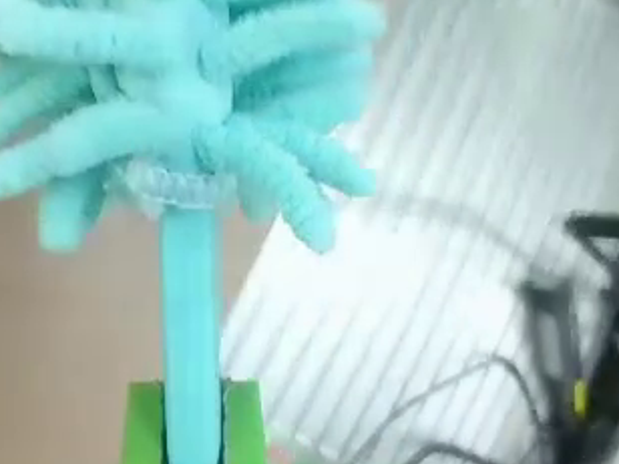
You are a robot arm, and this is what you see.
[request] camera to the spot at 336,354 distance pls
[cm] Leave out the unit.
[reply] 66.3
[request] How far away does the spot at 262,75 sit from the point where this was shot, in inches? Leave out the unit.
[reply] 4.3
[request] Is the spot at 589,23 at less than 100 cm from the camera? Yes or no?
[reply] Yes
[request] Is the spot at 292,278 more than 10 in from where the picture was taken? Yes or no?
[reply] Yes
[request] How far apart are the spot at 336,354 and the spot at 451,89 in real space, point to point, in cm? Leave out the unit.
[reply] 28.2
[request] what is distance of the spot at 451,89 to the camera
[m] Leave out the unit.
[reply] 0.712
